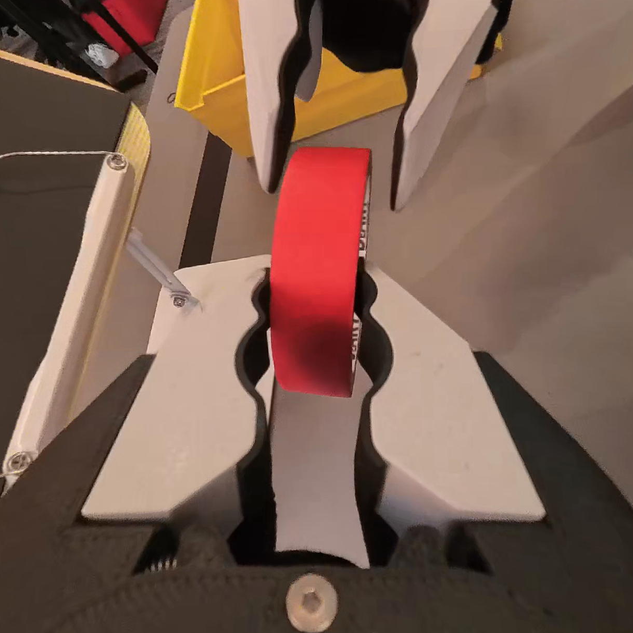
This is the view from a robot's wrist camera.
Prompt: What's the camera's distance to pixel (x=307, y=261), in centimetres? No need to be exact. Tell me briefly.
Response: In camera coordinates, pixel (x=307, y=261) has a depth of 12 cm.

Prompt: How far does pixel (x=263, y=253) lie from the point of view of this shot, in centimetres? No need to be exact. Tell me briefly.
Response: Pixel (x=263, y=253) is at a depth of 43 cm.

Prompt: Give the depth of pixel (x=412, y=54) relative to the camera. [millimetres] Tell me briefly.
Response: Looking through the camera, pixel (x=412, y=54) is about 128 mm away.

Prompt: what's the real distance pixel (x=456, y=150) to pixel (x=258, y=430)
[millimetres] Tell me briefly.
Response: Pixel (x=456, y=150) and pixel (x=258, y=430) sit about 361 mm from each other.

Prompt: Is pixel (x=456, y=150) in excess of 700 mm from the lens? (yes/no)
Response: no

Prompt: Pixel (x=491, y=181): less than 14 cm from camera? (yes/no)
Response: no

